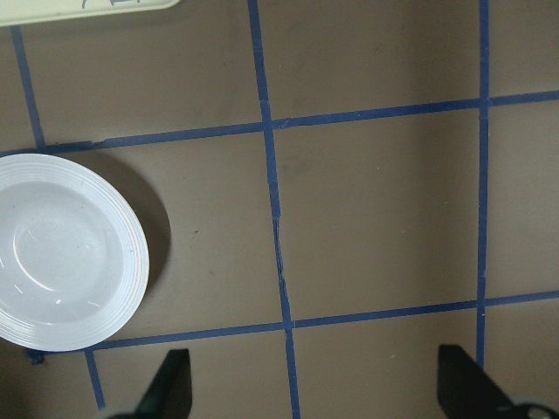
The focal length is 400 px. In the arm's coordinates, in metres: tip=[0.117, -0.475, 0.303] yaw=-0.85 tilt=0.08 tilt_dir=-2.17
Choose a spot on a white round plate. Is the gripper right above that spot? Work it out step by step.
White round plate: at (74, 259)
Going straight down, the gripper lands at: (287, 215)
Offset right in the image ≈ -0.242 m
Offset up in the image ≈ -0.043 m
Image right, in the arm's axes = (cos(yaw), sin(yaw)) = (cos(-0.85), sin(-0.85)) = (0.660, -0.751)
Image up, in the arm's axes = (-sin(yaw), cos(yaw)) = (0.751, 0.660)
Move = offset right · image right + offset up · image up = -0.242 · (0.660, -0.751) + (-0.043) · (0.751, 0.660) = (-0.192, 0.153) m
New position = tip + move = (0.117, -0.475) + (-0.192, 0.153) = (-0.075, -0.322) m
Length of the move = √((-0.192)² + 0.153²) = 0.246 m
Lined up (within 0.02 m)? 0.246 ≥ 0.02, so no
